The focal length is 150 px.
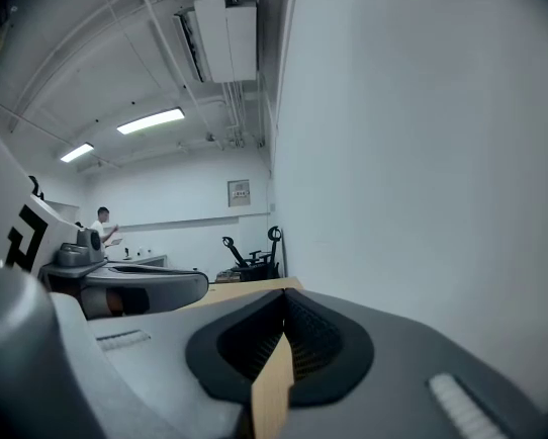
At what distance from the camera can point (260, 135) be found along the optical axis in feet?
9.206

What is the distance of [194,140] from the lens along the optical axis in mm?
2716

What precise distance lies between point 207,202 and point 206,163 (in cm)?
86.8

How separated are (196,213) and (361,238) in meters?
3.285

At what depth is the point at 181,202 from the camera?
3031 mm

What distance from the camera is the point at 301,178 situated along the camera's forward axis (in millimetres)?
690

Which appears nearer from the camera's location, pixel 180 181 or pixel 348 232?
pixel 348 232

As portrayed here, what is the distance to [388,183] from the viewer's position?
184 mm

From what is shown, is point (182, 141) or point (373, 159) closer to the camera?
point (373, 159)

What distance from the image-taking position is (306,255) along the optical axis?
72.6 cm

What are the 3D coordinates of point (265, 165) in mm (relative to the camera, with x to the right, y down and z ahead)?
(-188, -1131, 3099)

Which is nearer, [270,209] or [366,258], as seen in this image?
[366,258]

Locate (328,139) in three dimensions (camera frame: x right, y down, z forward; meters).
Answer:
(0.143, -0.217, 0.366)

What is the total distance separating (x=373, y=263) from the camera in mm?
234

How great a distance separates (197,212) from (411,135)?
3.389m

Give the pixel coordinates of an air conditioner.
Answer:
(227, 37)

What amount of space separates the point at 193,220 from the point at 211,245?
64.9 centimetres

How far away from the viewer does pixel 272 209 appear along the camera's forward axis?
300.2 centimetres
